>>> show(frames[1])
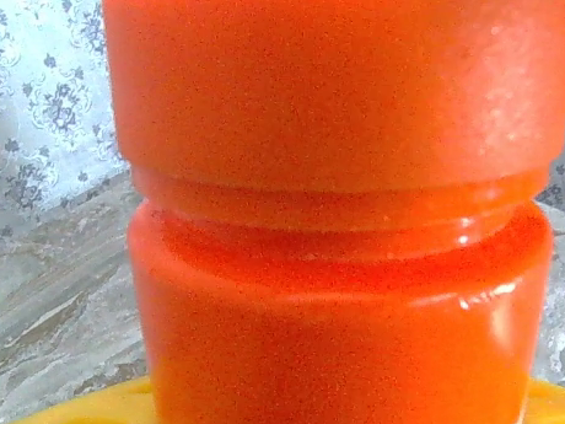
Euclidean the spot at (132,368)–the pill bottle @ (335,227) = 37.6 cm
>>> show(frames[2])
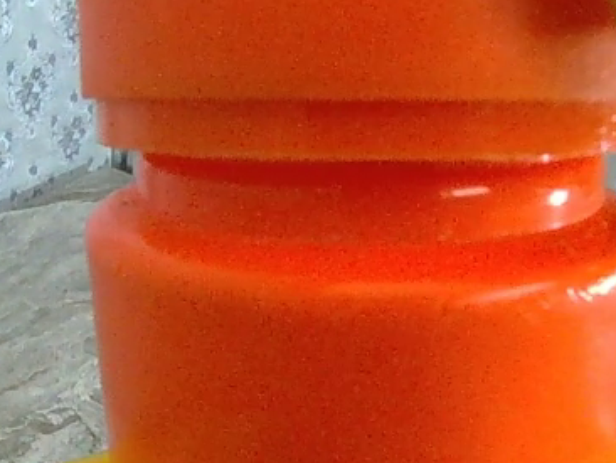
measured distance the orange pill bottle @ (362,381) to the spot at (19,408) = 44.9 cm
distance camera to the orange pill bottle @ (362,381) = 4.5 cm
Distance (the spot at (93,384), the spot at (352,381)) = 45.8 cm
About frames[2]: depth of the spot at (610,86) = 4.4 cm
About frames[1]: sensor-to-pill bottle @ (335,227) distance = 4.4 cm
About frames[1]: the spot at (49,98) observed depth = 49.0 cm
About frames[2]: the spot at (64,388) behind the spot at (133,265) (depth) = 40.9 cm
